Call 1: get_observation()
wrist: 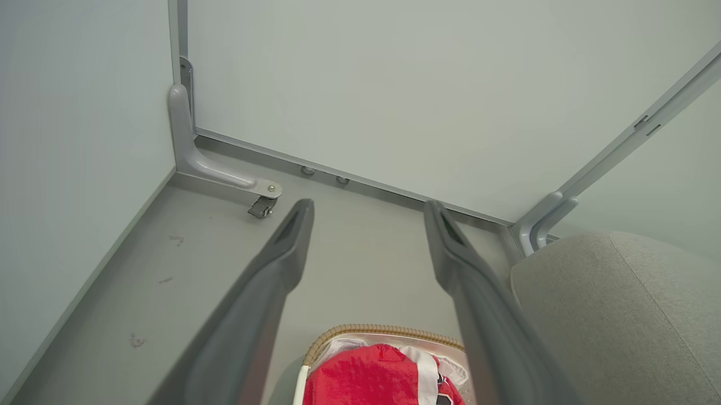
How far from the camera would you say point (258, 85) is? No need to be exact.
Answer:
Around 22 inches
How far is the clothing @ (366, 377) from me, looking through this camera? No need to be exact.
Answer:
Around 13 inches
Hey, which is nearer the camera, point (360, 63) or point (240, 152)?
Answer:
Point (360, 63)
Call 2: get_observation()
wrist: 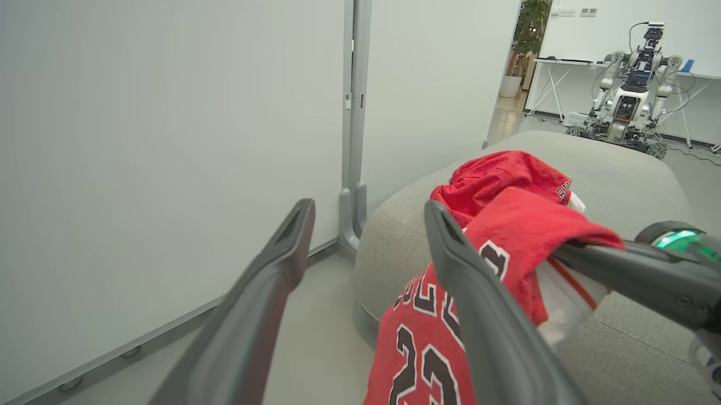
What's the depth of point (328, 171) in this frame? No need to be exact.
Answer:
Around 29 inches
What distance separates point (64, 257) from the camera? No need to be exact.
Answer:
Around 15 inches
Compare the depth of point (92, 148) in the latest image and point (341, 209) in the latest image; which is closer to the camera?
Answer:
Point (92, 148) in the latest image
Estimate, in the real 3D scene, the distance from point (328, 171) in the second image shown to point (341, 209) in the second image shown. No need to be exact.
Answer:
Around 5 inches
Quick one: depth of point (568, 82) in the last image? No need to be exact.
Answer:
Around 119 inches
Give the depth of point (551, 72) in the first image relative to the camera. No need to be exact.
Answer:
Around 21 inches
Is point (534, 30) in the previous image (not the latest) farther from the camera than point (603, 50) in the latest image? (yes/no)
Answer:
No
